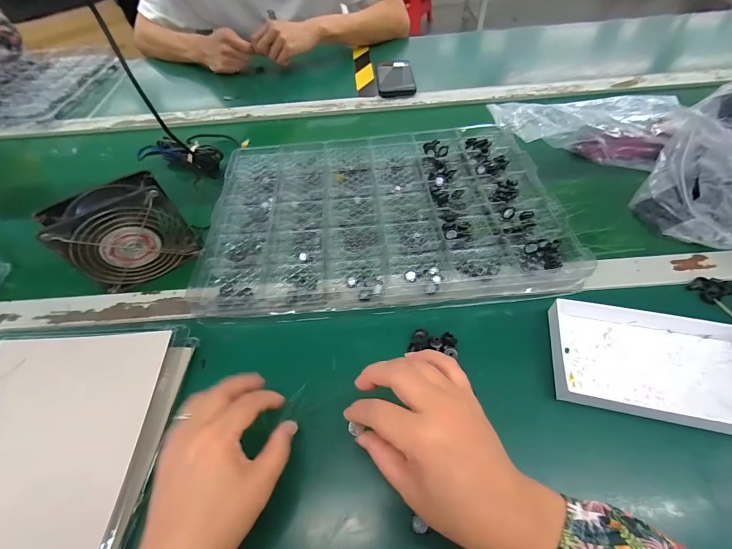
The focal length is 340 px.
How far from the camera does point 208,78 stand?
821 mm

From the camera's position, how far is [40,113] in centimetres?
71.3

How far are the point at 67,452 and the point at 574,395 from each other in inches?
20.47

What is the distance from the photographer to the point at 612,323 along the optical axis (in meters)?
0.360

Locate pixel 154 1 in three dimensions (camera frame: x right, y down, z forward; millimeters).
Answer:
(-556, -714, 888)

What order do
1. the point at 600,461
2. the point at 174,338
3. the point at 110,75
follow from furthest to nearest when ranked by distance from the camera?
the point at 110,75 → the point at 174,338 → the point at 600,461

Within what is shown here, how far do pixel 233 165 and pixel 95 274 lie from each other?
245mm

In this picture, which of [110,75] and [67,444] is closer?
[67,444]

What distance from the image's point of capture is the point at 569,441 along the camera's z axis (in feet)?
0.990

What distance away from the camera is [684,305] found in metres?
0.383

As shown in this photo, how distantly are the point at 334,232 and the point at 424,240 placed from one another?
0.116 metres

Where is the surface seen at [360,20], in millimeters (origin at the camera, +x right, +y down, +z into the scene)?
(-13, -600, 801)

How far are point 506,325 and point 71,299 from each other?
0.511m

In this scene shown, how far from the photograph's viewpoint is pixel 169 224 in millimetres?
399

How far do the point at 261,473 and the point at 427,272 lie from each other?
0.257 m

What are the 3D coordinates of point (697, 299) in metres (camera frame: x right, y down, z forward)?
(0.367, 0.028, 0.377)

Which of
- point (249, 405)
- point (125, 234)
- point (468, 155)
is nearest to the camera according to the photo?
point (249, 405)

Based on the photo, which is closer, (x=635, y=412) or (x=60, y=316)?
(x=635, y=412)

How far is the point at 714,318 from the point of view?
1.207ft

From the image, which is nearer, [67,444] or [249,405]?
[249,405]

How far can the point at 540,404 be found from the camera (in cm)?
31.8

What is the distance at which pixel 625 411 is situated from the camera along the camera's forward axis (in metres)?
0.303

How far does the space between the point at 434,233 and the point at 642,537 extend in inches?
12.66
